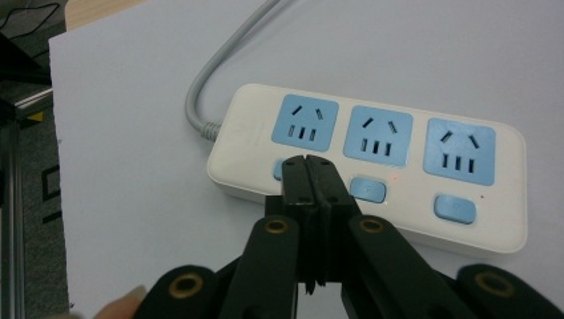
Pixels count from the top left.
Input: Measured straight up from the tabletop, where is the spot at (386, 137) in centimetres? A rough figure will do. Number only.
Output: 3
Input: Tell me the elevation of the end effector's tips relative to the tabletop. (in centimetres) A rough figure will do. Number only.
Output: 7
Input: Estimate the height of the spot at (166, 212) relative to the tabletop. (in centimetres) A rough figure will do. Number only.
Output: 0
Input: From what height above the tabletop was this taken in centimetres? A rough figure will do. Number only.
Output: 18
